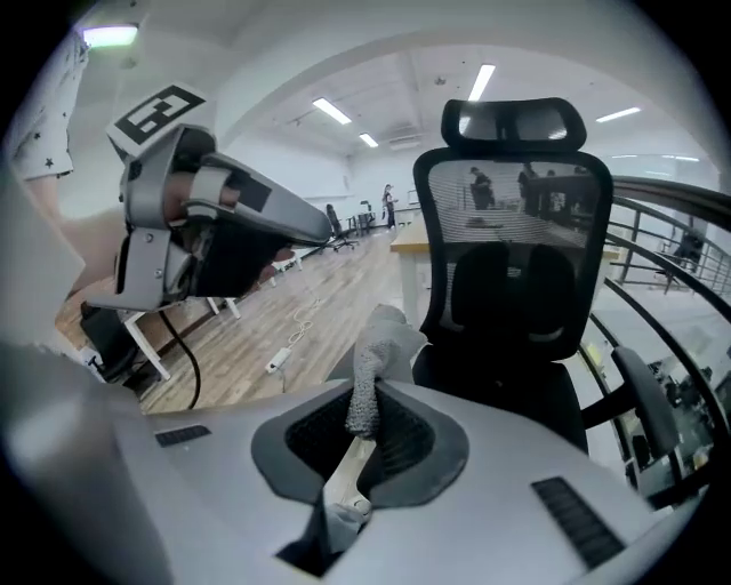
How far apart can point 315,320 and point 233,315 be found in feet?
4.528

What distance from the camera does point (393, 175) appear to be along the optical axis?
15.760 ft

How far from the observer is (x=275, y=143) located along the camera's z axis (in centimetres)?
260.8

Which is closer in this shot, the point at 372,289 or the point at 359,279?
the point at 372,289

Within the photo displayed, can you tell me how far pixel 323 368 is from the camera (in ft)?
3.517

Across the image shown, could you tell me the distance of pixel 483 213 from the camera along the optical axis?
13.26 inches

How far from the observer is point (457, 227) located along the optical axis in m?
0.377

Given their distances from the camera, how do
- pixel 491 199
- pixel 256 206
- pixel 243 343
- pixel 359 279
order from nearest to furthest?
pixel 256 206
pixel 491 199
pixel 243 343
pixel 359 279

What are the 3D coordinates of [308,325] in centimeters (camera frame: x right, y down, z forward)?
(-53.4, 28.3, 155.3)

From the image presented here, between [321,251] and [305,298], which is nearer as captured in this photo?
[305,298]

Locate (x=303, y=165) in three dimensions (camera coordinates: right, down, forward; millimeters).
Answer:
(-1491, -3078, 3395)

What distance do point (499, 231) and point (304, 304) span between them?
1.927 meters

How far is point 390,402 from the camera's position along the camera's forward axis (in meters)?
0.084

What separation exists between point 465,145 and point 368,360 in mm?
501

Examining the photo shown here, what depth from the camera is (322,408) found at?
0.233 feet

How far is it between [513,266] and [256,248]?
475mm

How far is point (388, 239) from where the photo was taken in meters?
4.203

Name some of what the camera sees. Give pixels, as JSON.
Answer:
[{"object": "crumpled grey cloth", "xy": [383, 337]}]
